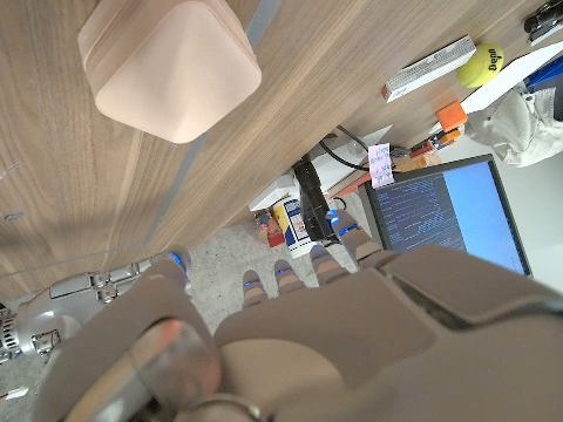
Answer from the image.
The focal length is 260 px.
### Which has the lower depth value, the spot at <81, 315> or the spot at <283, 233>?
spot at <81, 315>

### By how much does the camera's distance to the spot at <4, 126> exceed its distance to the box at <169, 65>? Use centimeters. Roughly is fine. Number only.
3

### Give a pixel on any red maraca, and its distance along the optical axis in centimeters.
No red maraca in view

